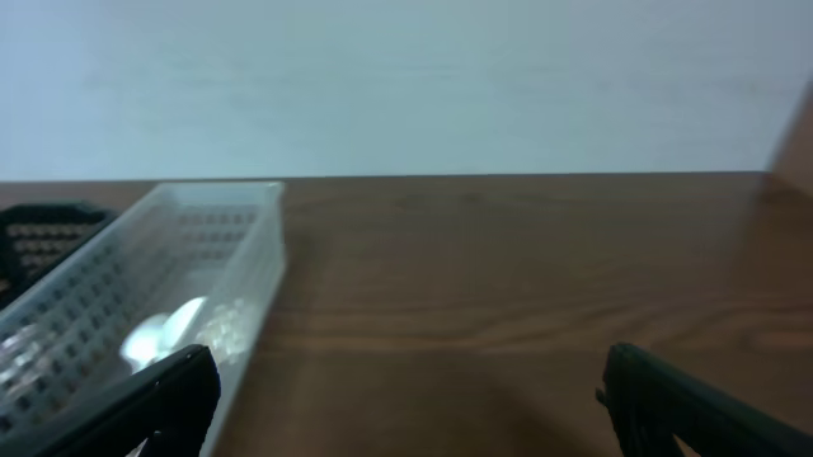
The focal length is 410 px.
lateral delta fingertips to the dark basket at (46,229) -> 12 inches to the left
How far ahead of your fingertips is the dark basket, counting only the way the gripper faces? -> 10 inches
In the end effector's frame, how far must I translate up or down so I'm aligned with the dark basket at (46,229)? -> 3 inches down
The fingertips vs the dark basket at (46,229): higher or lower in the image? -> lower
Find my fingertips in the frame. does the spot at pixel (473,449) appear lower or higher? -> lower
